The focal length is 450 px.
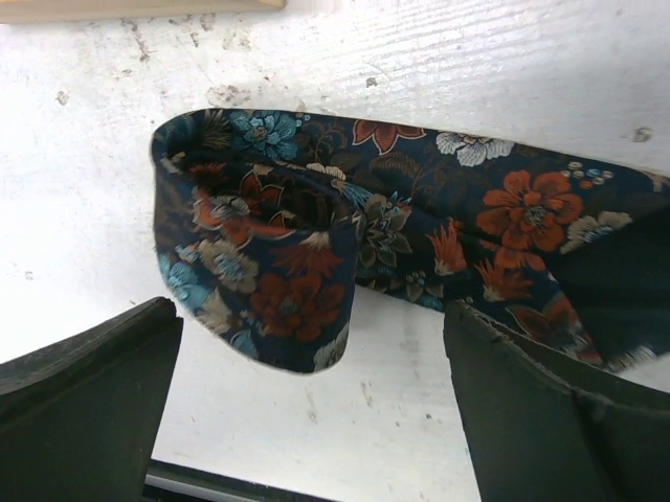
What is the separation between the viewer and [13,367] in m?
0.086

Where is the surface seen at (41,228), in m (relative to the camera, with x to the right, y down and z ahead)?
(-0.180, -0.014, 0.272)

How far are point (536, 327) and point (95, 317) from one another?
254 millimetres

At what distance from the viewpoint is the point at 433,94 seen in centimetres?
16.9

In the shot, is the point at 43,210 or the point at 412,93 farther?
the point at 43,210

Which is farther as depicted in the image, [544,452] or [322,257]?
[322,257]

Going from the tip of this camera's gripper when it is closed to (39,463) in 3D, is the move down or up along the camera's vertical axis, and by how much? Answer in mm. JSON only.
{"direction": "down", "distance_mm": 18}

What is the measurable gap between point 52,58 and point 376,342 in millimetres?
216

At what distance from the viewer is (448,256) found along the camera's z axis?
0.555 feet

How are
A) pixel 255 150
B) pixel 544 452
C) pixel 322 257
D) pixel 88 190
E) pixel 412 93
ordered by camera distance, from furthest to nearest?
pixel 88 190 → pixel 255 150 → pixel 412 93 → pixel 322 257 → pixel 544 452

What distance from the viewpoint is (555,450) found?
0.250ft

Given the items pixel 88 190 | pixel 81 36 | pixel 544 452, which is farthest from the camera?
pixel 88 190

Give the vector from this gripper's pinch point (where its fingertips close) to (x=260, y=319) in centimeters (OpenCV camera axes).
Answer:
(-1.7, 0.5, 0.8)

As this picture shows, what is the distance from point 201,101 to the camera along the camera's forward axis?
0.204m

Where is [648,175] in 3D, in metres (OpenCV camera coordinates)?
(0.099, -0.024, 0.145)

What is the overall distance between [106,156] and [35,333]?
16.2cm

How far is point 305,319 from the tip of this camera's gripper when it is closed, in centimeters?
0.5

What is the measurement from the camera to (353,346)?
220mm

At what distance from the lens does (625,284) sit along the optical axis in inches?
6.24

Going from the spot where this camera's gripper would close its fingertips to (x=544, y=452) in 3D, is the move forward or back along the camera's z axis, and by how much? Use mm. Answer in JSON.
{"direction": "back", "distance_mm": 69}

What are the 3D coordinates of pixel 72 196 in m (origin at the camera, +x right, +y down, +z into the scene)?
(-0.150, -0.031, 0.254)

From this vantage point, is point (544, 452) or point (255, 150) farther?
point (255, 150)

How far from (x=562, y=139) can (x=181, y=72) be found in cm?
16.0

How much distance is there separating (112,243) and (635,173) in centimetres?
24.9

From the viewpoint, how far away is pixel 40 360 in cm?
9.0

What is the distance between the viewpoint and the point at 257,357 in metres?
0.169

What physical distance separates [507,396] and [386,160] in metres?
0.106
